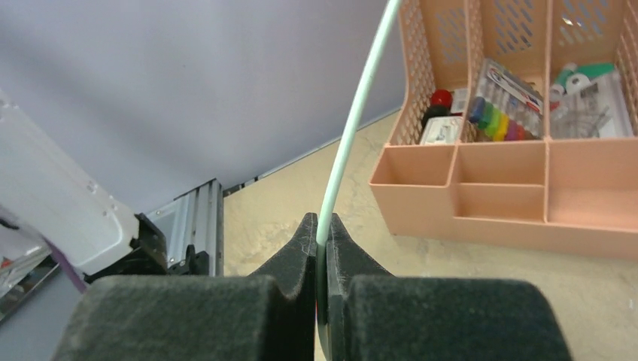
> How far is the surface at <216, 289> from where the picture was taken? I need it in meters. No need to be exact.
approximately 0.03 m
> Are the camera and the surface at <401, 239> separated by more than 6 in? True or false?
true
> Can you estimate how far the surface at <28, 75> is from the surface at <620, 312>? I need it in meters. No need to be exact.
approximately 0.77 m
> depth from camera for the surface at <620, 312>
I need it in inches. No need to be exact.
approximately 10 in
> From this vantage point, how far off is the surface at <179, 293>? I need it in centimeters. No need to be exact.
approximately 3 cm
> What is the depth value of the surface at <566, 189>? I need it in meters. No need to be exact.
approximately 0.32 m
